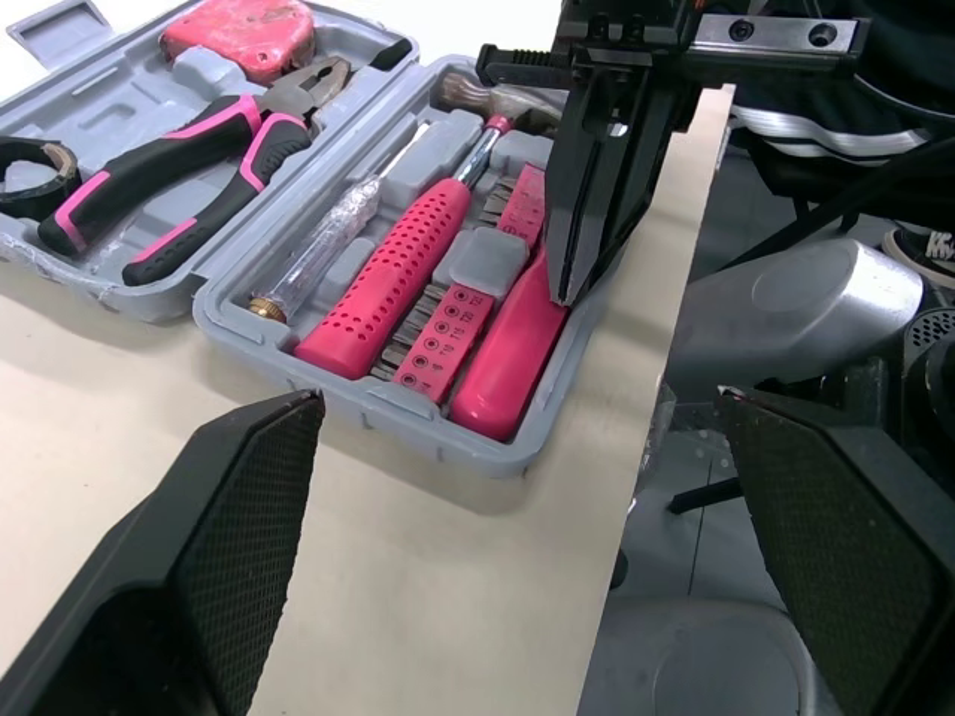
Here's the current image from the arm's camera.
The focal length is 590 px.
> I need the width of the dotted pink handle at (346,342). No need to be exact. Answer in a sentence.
I'd estimate 2 cm.
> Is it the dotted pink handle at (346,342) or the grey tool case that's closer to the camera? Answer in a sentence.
The dotted pink handle sits closer.
